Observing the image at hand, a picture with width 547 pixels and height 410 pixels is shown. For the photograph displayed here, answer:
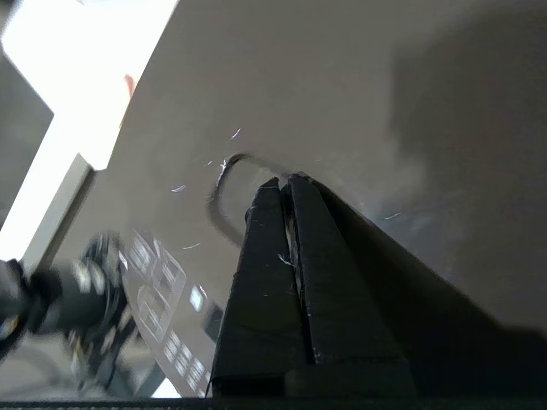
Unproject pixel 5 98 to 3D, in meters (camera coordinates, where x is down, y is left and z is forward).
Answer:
(-0.272, 0.682, 0.911)

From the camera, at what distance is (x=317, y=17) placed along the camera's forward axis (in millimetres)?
160

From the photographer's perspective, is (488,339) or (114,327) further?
(114,327)

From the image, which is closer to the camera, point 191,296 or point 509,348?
point 509,348

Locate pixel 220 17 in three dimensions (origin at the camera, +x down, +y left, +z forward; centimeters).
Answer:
(-9.9, 2.8, 19.3)

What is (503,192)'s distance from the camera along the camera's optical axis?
11.7cm

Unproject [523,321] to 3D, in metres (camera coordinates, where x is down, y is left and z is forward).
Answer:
(0.036, -0.077, 0.115)

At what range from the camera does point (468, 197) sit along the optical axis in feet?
0.40

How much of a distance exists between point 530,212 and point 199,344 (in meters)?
0.16

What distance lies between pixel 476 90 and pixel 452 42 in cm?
2.0

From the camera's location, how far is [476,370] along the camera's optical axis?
12.1 cm

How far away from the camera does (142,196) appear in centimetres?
22.5

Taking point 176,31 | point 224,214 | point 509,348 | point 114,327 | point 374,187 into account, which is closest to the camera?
point 509,348

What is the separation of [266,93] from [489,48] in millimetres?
90

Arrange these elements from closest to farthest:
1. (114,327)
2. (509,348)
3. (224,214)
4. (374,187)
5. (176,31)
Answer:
1. (509,348)
2. (374,187)
3. (224,214)
4. (176,31)
5. (114,327)

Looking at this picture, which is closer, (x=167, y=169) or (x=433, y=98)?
(x=433, y=98)

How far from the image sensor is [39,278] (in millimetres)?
383

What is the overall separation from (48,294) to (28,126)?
2.644ft

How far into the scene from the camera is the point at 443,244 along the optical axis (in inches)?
4.97

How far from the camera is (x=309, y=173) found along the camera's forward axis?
0.518 ft

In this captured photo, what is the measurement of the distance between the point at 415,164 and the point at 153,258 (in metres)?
0.16

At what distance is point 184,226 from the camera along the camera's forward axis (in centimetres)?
20.3

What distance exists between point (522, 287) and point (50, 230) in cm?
74.7
